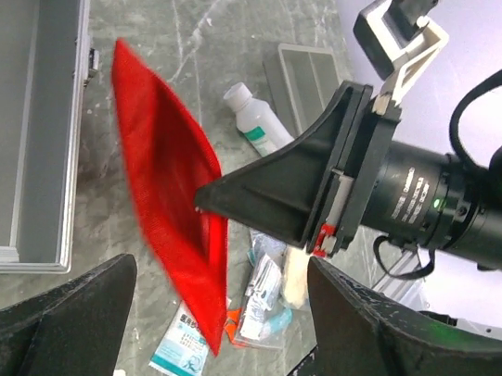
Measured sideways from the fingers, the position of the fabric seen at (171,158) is 4.3 centimetres to the left.
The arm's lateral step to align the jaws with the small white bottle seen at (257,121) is 2.2 centimetres to the right.
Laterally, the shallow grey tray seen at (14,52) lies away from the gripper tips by 18.1 centimetres to the left.
